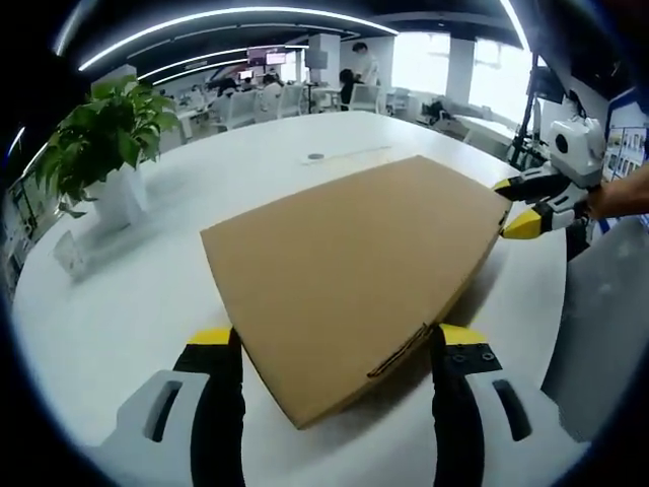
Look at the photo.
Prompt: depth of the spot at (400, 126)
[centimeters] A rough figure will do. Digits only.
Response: 83

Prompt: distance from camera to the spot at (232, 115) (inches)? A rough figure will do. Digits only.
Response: 78

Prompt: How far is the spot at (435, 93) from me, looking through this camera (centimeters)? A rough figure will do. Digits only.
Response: 387

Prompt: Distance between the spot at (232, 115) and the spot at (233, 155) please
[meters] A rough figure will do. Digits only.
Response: 2.04

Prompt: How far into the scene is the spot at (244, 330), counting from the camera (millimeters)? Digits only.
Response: 93

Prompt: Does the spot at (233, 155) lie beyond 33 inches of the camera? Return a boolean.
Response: false

